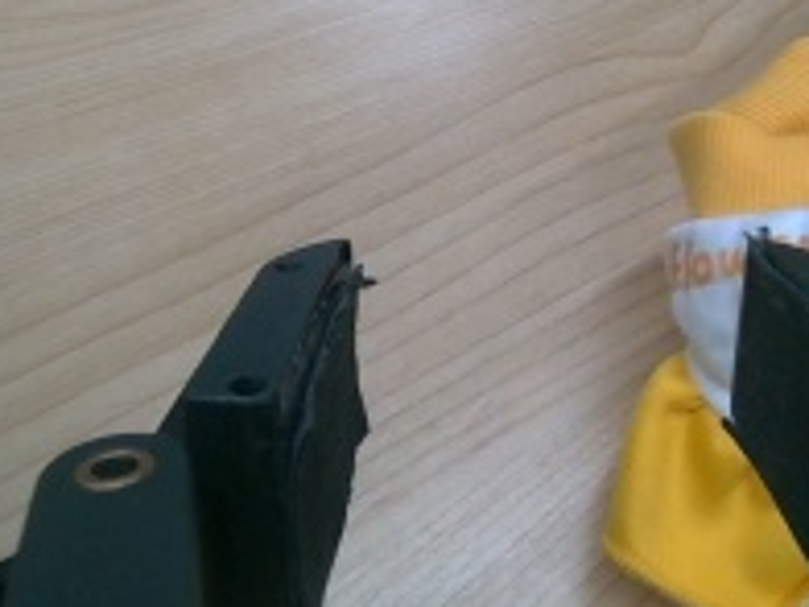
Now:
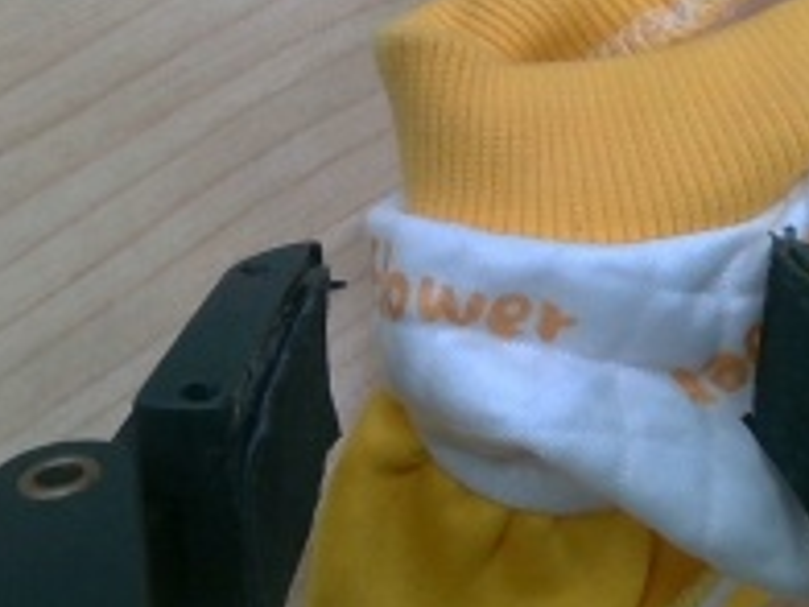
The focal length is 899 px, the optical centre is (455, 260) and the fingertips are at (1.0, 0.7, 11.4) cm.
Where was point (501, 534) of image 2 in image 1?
[752, 462]
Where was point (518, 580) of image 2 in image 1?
[756, 498]
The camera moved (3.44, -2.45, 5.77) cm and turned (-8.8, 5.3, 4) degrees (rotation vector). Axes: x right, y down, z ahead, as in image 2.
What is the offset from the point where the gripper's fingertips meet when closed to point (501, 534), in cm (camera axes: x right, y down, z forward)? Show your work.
In image 1: (752, 462)
Lens distortion: small
Corrected for the turn = (752, 462) rotated by (8.8, -5.3, -4) degrees = (665, 300)
Shift in y = 300 - 534 = -234 px
Pixels from centre = 300 - 260 = 40 px
Depth = (focal length * move down - pixels from centre * move ahead) / shift = (899 * (-2.45) - 40 * 5.77) / (-234) = (-2202.55 - 230.8) / (-234) = -2433.35 / (-234) = 10.4 cm
Right of the camera = (x - centre x) * depth / focal length = (501 - 455) * 10.4 / 899 = 0.5 cm
Down from the camera = (y - centre y) * depth / focal length = (534 - 260) * 10.4 / 899 = 3.2 cm
From the fingertips = (right, down, depth) - fingertips = (0.5, 3.2, 10.4) - (1.0, 0.7, 11.4) = (-0.5, 2.5, -1.0) cm
Between the fingers? no
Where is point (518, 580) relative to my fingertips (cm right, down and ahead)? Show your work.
In image 1: (756, 498)
Lens distortion: small
Corrected for the turn = (756, 498) rotated by (8.8, -5.3, -4) degrees = (670, 333)
Shift in y = 333 - 580 = -247 px
Pixels from centre = 333 - 260 = 73 px
Depth = (focal length * move down - pixels from centre * move ahead) / shift = (899 * (-2.45) - 73 * 5.77) / (-247) = (-2202.55 - 421.21) / (-247) = -2623.76 / (-247) = 10.6 cm
Right of the camera = (x - centre x) * depth / focal length = (518 - 455) * 10.6 / 899 = 0.7 cm
Down from the camera = (y - centre y) * depth / focal length = (580 - 260) * 10.6 / 899 = 3.8 cm
From the fingertips = (right, down, depth) - fingertips = (0.7, 3.8, 10.6) - (1.0, 0.7, 11.4) = (-0.3, 3.1, -0.8) cm
Between the fingers? no
